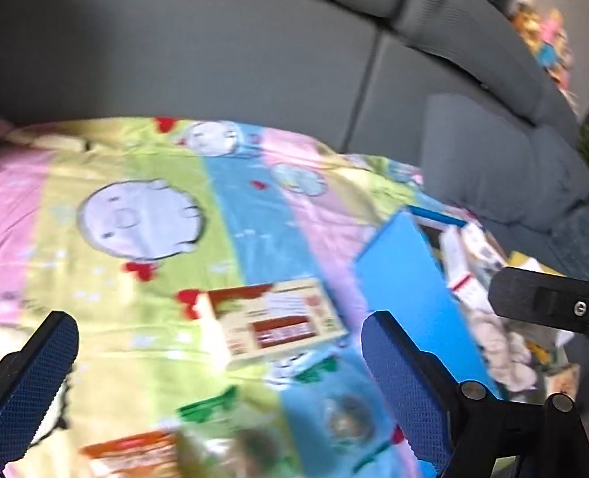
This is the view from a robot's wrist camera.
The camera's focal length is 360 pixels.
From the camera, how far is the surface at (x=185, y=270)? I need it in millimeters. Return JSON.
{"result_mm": 414}
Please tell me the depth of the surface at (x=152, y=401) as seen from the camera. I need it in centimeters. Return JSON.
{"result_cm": 29.2}
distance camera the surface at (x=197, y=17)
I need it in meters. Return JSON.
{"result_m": 0.516}
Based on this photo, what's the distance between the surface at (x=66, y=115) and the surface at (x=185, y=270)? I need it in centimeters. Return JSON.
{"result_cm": 37.4}
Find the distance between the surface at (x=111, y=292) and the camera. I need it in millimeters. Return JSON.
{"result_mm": 349}
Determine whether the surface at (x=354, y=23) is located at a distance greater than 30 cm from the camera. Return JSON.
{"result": true}
